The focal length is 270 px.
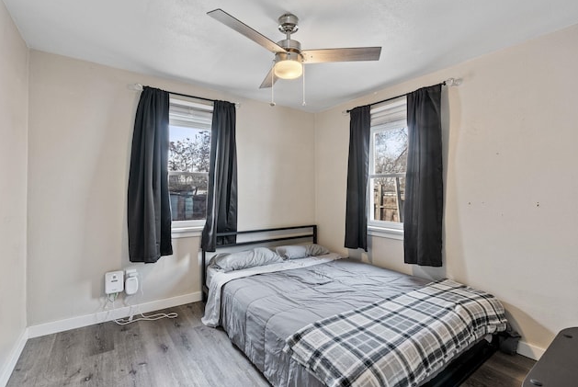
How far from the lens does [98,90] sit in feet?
8.74

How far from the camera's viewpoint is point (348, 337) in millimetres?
1561

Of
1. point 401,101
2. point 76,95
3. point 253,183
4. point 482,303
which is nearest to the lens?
point 482,303

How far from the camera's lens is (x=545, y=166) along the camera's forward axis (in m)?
2.11

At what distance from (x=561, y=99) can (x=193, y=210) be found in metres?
3.57

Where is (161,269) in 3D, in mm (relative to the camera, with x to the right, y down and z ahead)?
(-1403, 839, 3004)

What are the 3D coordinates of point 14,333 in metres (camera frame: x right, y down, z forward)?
(-2.08, 1.06, 2.08)

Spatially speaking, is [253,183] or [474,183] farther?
[253,183]

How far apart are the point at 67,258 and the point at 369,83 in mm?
3546

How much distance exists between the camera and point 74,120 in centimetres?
256

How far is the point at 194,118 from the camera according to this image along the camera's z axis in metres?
3.23

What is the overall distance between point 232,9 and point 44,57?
1.90 metres

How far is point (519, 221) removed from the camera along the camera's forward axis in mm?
2236

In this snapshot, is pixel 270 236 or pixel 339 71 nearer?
pixel 339 71

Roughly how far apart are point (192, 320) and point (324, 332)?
1.72 m

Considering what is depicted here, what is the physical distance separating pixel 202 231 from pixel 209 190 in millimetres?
489

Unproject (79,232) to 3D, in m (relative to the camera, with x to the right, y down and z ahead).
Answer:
(-1.98, 0.37, 2.59)

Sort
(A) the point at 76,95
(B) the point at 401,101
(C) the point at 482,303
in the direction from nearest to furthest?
(C) the point at 482,303
(A) the point at 76,95
(B) the point at 401,101

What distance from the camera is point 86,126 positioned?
8.58 ft

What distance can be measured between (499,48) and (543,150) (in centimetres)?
94

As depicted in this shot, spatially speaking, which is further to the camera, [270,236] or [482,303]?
[270,236]

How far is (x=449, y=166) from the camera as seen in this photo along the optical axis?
2.66 meters

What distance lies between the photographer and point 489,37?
6.98ft
